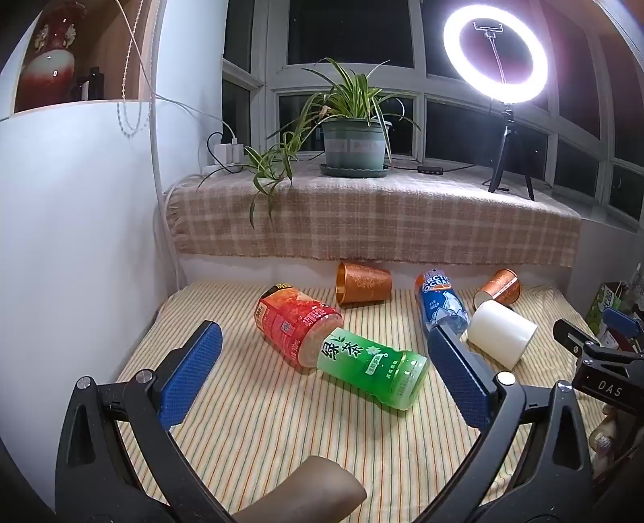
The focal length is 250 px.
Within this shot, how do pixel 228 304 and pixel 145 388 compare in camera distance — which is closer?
pixel 145 388

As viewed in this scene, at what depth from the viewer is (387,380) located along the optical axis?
8.49 inches

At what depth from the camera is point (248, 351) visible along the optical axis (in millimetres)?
315

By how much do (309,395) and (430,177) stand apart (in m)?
0.497

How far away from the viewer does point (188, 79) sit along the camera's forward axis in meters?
0.411

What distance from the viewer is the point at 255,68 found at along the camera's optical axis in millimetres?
841

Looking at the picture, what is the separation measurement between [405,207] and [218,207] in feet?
1.056

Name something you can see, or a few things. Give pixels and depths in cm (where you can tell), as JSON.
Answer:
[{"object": "striped cloth", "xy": [282, 423], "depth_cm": 21.9}, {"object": "red-labelled bottle", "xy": [296, 326], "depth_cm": 26.7}, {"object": "checked-cloth ledge", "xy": [362, 217], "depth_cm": 39.8}, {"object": "blue bottle", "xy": [441, 306], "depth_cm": 30.9}, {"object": "ring light", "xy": [495, 50]}, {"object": "potted plant", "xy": [354, 145], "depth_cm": 43.7}]

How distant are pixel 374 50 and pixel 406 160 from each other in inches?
22.00

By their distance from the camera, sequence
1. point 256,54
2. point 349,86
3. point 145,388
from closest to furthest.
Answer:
1. point 145,388
2. point 349,86
3. point 256,54

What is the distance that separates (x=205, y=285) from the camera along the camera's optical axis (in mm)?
463

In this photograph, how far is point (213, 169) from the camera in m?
0.549

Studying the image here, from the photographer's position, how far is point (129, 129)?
0.953 ft

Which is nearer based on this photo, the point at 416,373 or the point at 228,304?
the point at 416,373

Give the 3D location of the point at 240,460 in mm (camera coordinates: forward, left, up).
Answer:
(172, 81, -204)

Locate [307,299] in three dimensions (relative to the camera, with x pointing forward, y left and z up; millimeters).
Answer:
(302, 19, -54)

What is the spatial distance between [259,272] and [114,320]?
0.291m

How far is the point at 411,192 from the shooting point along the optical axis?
0.374 m
